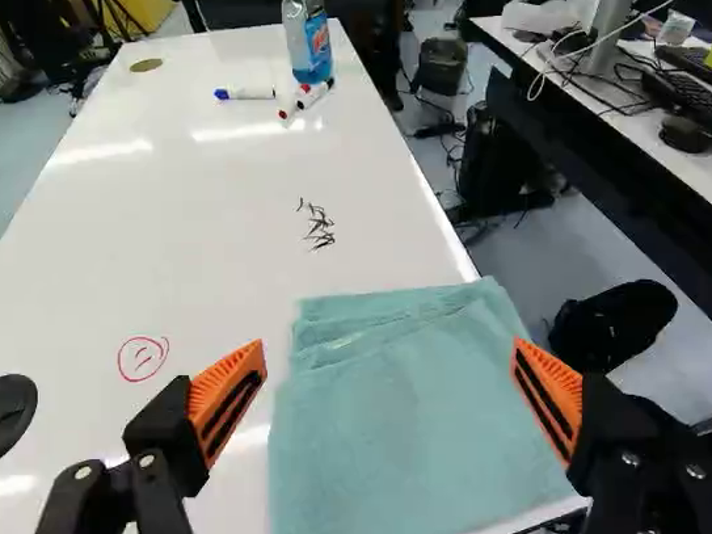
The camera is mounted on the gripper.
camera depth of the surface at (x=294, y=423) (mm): 253
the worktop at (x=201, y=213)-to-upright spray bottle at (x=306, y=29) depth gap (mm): 165
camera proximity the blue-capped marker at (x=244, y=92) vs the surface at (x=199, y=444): surface at (x=199, y=444)
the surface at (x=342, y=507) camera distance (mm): 216
